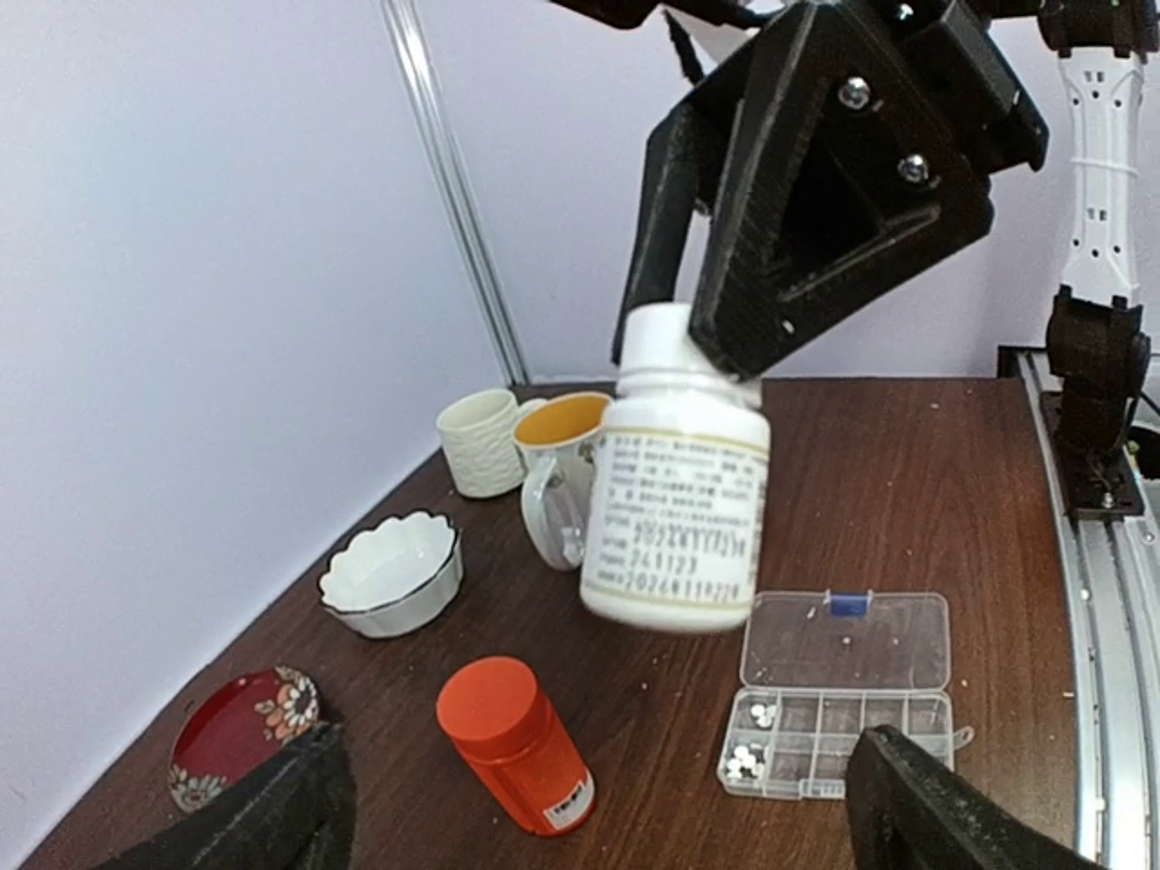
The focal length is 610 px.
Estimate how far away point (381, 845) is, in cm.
31.1
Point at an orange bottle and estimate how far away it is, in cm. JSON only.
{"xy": [497, 716], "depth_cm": 25.8}
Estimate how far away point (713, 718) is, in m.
0.34
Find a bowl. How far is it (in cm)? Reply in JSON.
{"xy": [381, 579], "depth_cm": 54.6}
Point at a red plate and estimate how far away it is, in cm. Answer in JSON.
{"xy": [260, 711], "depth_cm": 42.7}
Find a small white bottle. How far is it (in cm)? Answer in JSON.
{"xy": [682, 461], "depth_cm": 10.2}
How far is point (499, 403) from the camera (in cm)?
66.7
